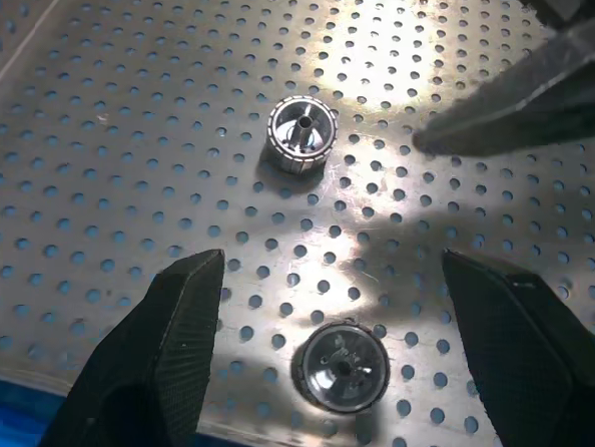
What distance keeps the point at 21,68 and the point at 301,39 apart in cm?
17.1

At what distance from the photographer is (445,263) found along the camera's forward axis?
9.6 cm

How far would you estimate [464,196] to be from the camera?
0.703 feet

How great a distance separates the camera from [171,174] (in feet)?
0.68

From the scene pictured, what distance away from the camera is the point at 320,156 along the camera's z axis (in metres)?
0.20

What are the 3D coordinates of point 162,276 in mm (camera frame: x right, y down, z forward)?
(-28, 11, 81)

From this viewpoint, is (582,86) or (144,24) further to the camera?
(144,24)

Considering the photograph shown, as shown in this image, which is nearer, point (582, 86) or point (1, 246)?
point (582, 86)

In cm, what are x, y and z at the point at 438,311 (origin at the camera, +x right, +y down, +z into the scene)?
(6.8, 4.3, 18.7)

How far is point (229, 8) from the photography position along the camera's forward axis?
26.0 cm

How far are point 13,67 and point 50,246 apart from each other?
0.400 feet

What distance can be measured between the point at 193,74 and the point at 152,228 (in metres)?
0.10

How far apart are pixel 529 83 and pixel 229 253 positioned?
0.14 meters

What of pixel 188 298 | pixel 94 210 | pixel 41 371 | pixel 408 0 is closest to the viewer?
pixel 188 298

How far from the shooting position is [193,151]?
0.698 ft

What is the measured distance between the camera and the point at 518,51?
0.27 m

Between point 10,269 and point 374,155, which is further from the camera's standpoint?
point 374,155

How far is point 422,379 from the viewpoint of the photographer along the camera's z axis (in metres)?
0.17

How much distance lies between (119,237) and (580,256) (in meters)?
0.24

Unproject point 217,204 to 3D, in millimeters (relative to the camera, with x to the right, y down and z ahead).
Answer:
(-41, -9, 201)

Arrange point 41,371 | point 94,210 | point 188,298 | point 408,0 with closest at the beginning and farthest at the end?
point 188,298, point 41,371, point 94,210, point 408,0

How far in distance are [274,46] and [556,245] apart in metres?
0.20

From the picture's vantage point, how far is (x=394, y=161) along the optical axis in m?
0.22
